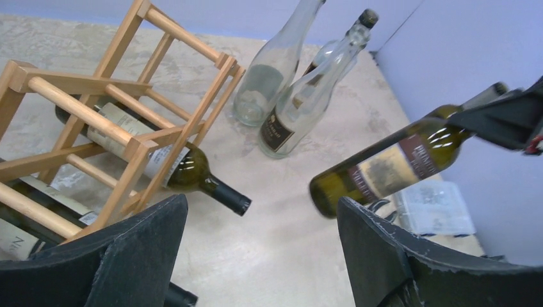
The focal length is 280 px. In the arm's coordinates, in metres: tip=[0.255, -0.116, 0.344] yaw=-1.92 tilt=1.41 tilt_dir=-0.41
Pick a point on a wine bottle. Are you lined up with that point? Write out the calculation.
Wine bottle: pixel (189, 177)
Spot straight below the gripper: (184, 279)
Gap right in the picture ≈ -0.026 m
Gap up in the picture ≈ 0.120 m
Picture right, in the arm's axes = (cos(yaw), sin(yaw)) = (cos(-1.92), sin(-1.92)) = (-0.342, -0.940)
Picture up, in the arm's axes = (-sin(yaw), cos(yaw)) = (0.940, -0.342)
Move = gap right * picture right + gap up * picture up = -0.026 * (-0.342, -0.940) + 0.120 * (0.940, -0.342) = (0.122, -0.017) m
New position = tip + move = (0.255, -0.116) + (0.122, -0.017) = (0.377, -0.133) m
Distance to move = sqrt(0.122^2 + (-0.017)^2) = 0.123 m
Lined up (within 0.02 m)? 0.123 >= 0.02, so no
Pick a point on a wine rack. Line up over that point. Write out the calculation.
Wine rack: pixel (25, 79)
Spot straight below the gripper: (184, 279)
Gap right in the picture ≈ -0.175 m
Gap up in the picture ≈ 0.112 m
Picture right, in the arm's axes = (cos(yaw), sin(yaw)) = (cos(-1.92), sin(-1.92)) = (-0.342, -0.940)
Picture up, in the arm's axes = (-sin(yaw), cos(yaw)) = (0.940, -0.342)
Move = gap right * picture right + gap up * picture up = -0.175 * (-0.342, -0.940) + 0.112 * (0.940, -0.342) = (0.165, 0.126) m
New position = tip + move = (0.255, -0.116) + (0.165, 0.126) = (0.420, 0.010) m
Distance to move = sqrt(0.165^2 + 0.126^2) = 0.208 m
Lined up before the move (within 0.02 m)? 0.208 >= 0.02, so no
